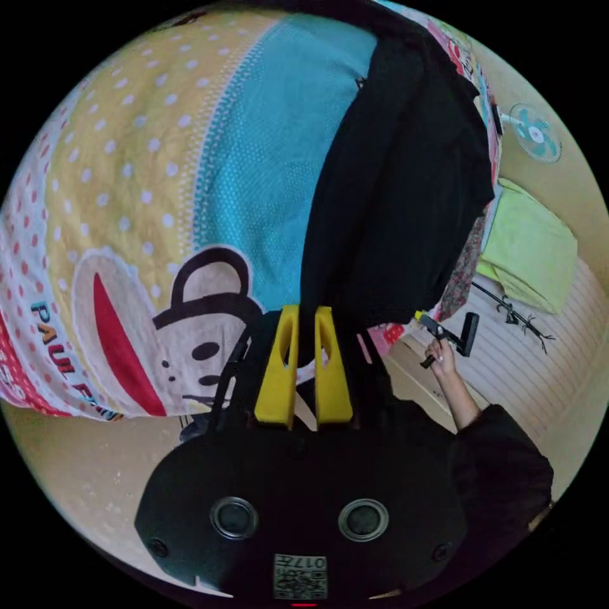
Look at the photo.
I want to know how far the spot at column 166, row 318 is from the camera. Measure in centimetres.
approx. 10.6 cm

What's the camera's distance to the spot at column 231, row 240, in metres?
approx. 0.113 m

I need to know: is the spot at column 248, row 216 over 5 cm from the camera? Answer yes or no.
yes

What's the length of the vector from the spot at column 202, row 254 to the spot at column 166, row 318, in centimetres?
approx. 5.4 cm

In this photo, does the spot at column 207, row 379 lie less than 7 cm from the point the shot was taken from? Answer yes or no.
no

